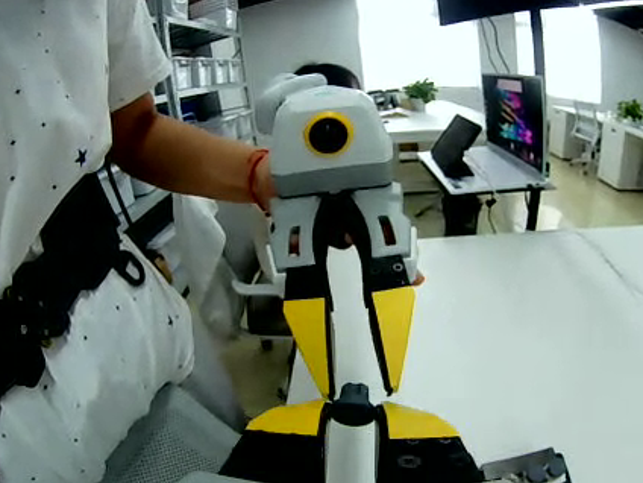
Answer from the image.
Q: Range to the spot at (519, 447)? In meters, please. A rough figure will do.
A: 0.25
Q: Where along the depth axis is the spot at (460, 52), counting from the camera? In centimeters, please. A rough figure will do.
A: 341
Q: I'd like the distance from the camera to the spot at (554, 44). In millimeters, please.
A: 2898
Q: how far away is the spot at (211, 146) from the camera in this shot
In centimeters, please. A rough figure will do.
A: 32
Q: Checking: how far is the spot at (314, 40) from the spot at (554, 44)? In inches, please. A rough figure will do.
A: 130
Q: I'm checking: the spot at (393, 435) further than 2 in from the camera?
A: Yes
